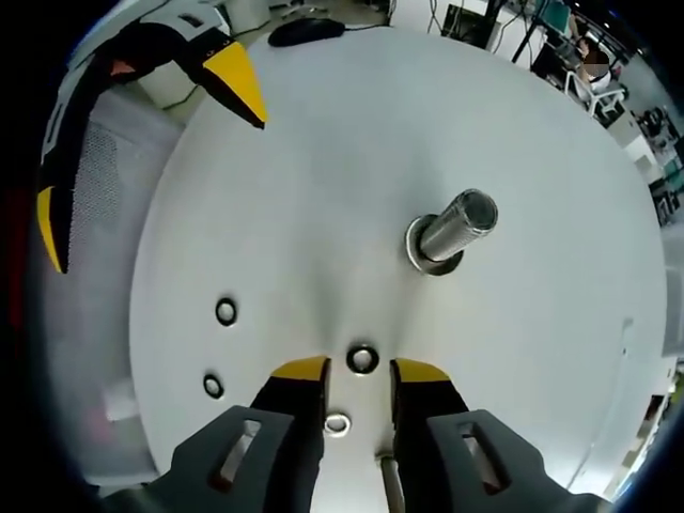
- farthest of the large upright bolt seen at [453, 226] and the point at [498, 135]: The point at [498, 135]
- Euclidean the point at [325, 218]–the large upright bolt seen at [453, 226]: 8.2 centimeters
- closer one (the point at [252, 77], the point at [409, 218]): The point at [252, 77]
- lens-to-point at [249, 302] distance: 13.1 centimeters
- depth to the point at [253, 323]: 12.8 centimeters
- 3D dist the point at [409, 218] to the point at [498, 135]: 14.0 centimeters
